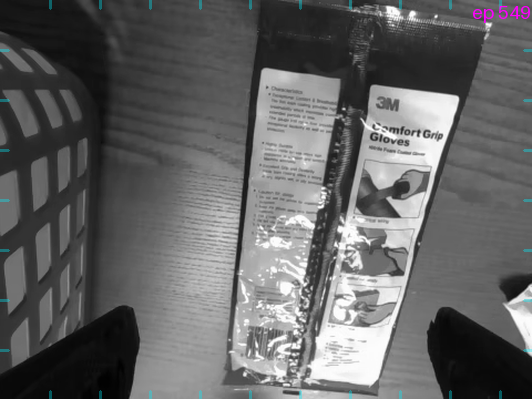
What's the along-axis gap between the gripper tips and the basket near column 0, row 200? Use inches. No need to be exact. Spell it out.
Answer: Two inches
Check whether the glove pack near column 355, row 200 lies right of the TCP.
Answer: Yes
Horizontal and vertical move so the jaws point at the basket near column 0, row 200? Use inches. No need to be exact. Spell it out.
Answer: Four inches to the left, one inch up
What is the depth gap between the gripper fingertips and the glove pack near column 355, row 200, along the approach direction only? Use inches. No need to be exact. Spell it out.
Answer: Six inches
